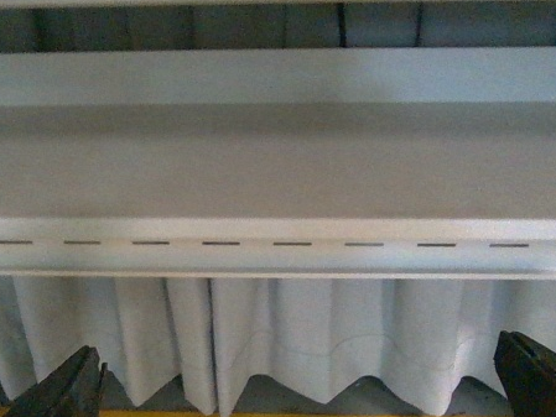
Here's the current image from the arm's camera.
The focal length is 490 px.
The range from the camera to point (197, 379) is 71.9 centimeters.
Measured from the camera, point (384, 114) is 55.4 centimeters away.
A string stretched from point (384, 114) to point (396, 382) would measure 40.2 centimeters.
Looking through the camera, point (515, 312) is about 74.0 centimeters away.
